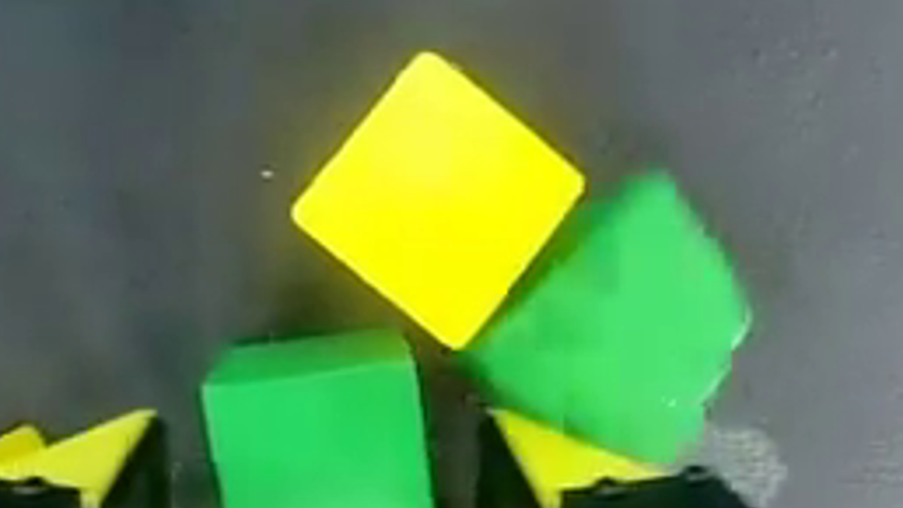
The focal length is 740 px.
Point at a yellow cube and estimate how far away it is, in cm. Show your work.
Location: (439, 197)
Endpoints: (371, 286), (510, 115)
Size in pixels = sqrt((510 - 371)^2 + (286 - 115)^2) = 220 px
Real size: about 2.9 cm
Distance from the camera = focal length * real size / size in pixels = 740 * 2.9 / 220 = 9.8 cm
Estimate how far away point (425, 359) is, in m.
0.120
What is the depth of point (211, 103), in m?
0.124
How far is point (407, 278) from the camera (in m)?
0.095
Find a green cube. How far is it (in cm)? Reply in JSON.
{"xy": [313, 418], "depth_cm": 9.2}
